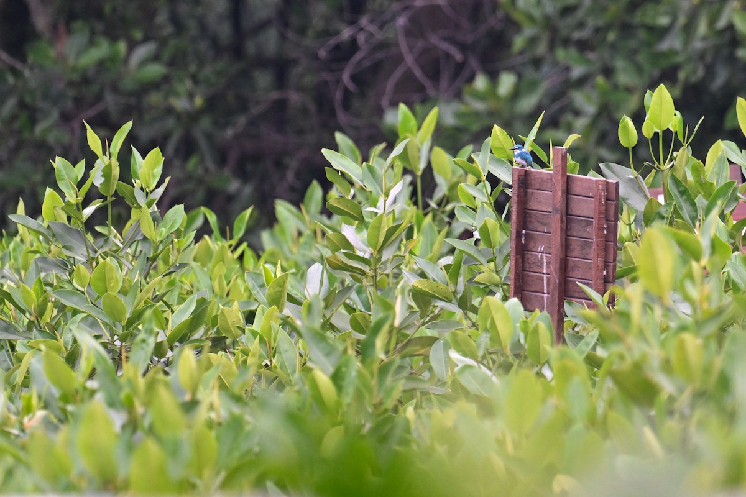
What does the glossy green leaf at (661, 109) measure lengthwise?
=> 0.11 meters
will need to grip the young light green leaf at (656, 263), how wide is it
=> 0.07 meters
Tell me which of the young light green leaf at (656, 263) and the glossy green leaf at (661, 109) sits nearer to the lens.
=> the young light green leaf
Please estimate the real-world length of the young light green leaf at (656, 263), taking its longest visible dimension.
=> 0.14 meters
